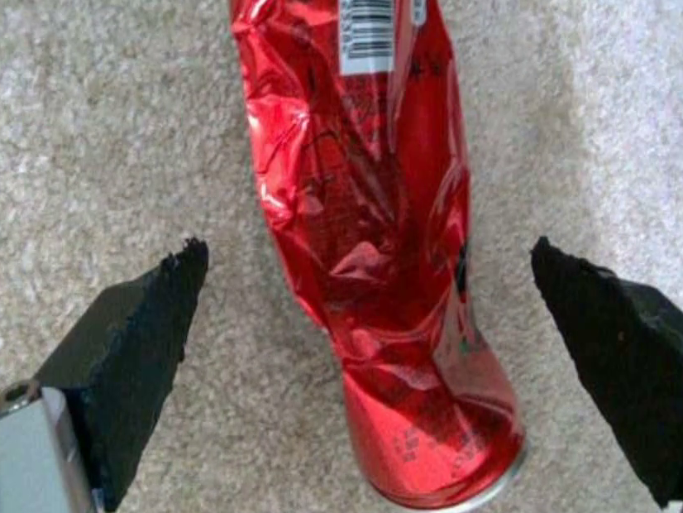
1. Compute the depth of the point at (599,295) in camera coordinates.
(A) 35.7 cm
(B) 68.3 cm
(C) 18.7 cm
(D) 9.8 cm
(D)
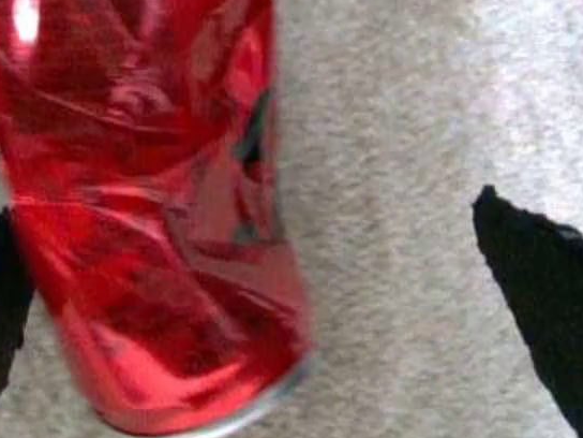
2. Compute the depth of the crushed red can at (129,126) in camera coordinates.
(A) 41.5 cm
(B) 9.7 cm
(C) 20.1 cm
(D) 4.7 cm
(B)
